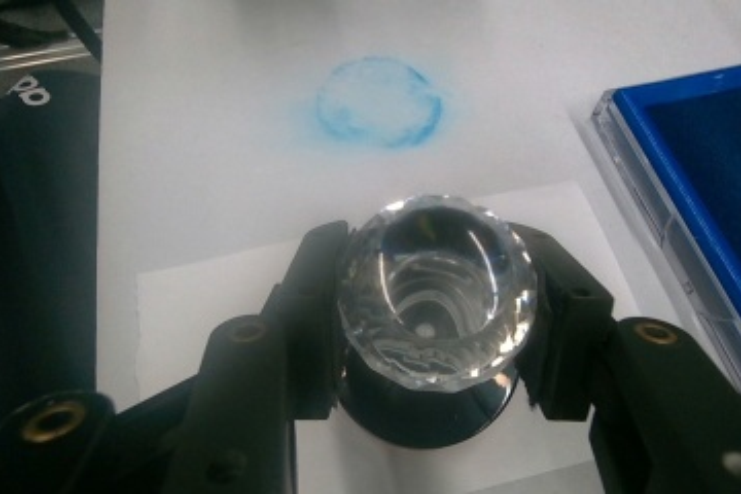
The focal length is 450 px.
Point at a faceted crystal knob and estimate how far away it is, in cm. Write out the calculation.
Location: (435, 291)
Endpoints: (431, 389), (443, 195)
Span in the image = sqrt((443 - 431)**2 + (389 - 195)**2) = 194 px
Real span ~ 3.6 cm
Depth = focal length * real span / span in the image = 450 * 3.6 / 194 = 8.4 cm
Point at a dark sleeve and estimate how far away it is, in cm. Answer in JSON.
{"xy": [27, 149], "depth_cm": 19.6}
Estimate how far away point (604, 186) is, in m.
0.16
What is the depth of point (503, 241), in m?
0.08
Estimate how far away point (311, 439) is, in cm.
12.4
